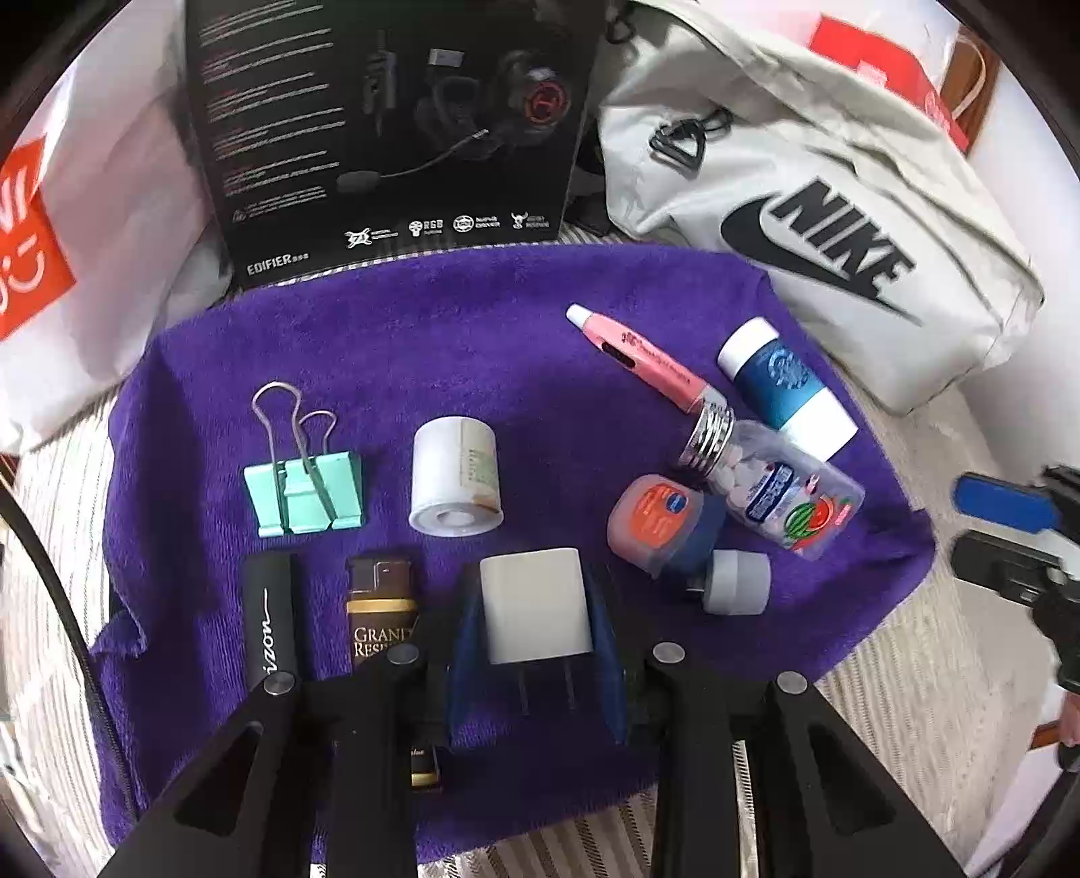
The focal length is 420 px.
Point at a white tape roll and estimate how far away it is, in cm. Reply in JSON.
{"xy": [455, 476], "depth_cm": 12.1}
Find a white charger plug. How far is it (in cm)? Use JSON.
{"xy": [536, 604], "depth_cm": 9.9}
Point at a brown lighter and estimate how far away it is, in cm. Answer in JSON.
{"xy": [381, 608], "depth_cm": 11.6}
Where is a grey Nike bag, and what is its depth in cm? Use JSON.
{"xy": [823, 223], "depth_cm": 16.2}
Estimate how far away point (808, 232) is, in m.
0.17
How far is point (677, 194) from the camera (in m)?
0.20
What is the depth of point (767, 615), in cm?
13.9
